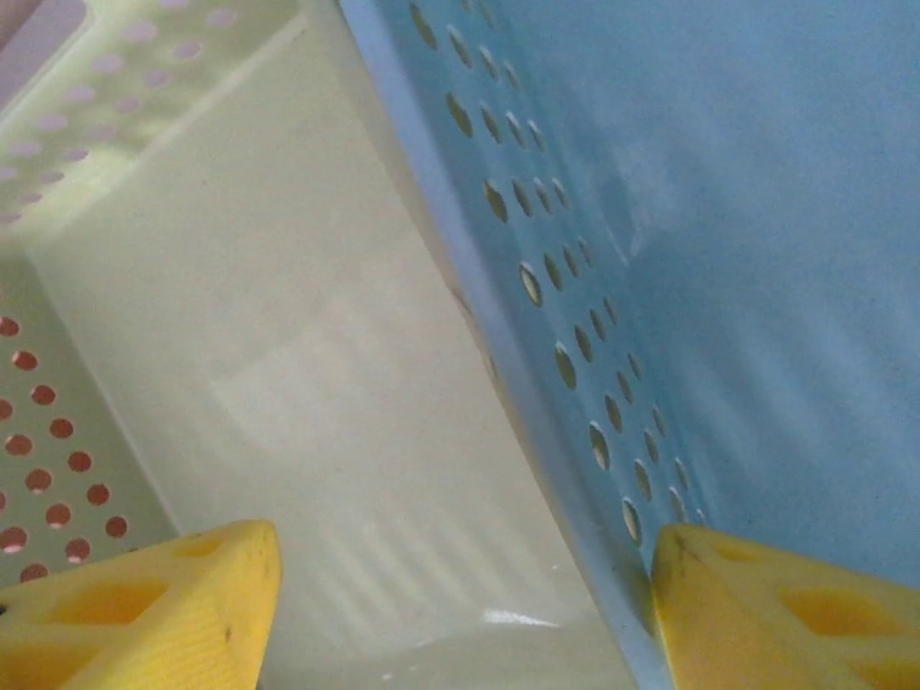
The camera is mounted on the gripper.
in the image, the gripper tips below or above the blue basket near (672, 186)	below
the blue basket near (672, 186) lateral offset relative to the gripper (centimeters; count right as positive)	5.3
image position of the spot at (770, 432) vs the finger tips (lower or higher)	higher
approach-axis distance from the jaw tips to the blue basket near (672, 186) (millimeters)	79
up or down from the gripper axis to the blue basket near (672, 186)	up
